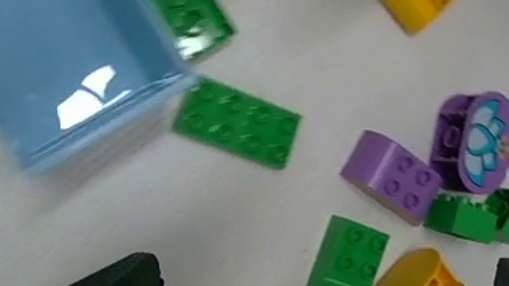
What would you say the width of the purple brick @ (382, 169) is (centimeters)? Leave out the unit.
3.3
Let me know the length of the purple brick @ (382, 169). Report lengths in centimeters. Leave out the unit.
5.8
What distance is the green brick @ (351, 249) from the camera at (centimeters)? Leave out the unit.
34.6
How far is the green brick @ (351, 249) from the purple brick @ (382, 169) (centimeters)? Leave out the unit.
4.9
